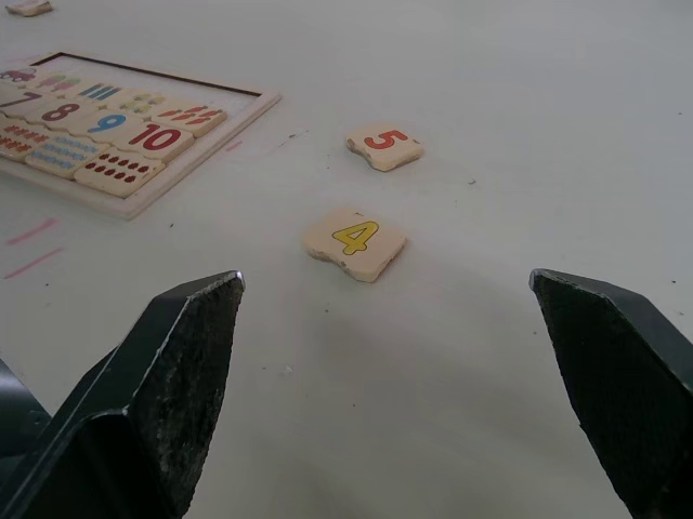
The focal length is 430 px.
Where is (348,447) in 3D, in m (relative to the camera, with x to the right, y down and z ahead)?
(0.001, 0.053, 0.116)

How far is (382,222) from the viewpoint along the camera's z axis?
17.2 centimetres

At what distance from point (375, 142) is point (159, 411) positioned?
178 millimetres

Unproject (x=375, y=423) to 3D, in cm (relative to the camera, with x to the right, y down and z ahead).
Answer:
(0.9, 4.8, 12.1)

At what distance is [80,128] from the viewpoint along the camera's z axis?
233 mm

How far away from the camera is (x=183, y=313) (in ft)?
0.230

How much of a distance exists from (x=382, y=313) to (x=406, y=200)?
0.205 ft

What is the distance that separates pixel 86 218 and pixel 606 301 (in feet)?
0.655

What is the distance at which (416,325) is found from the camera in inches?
5.63

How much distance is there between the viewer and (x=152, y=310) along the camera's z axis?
71 millimetres

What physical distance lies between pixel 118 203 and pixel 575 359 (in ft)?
0.617

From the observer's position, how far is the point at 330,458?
0.114 m

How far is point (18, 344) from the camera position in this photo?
0.143m

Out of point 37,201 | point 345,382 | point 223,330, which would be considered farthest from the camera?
point 37,201

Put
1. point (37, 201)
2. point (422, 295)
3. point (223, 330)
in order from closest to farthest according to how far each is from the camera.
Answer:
point (223, 330)
point (422, 295)
point (37, 201)

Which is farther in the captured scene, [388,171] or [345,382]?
[388,171]

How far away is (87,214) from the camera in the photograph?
190 mm

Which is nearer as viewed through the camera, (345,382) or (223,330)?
(223,330)

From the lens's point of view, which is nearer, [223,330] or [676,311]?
[223,330]

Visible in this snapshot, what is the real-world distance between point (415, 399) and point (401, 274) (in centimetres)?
5.0

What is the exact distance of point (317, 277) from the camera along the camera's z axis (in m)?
0.160

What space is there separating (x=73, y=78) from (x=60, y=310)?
0.666 ft

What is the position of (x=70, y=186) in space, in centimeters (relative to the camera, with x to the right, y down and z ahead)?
(-13.0, -3.4, 20.0)
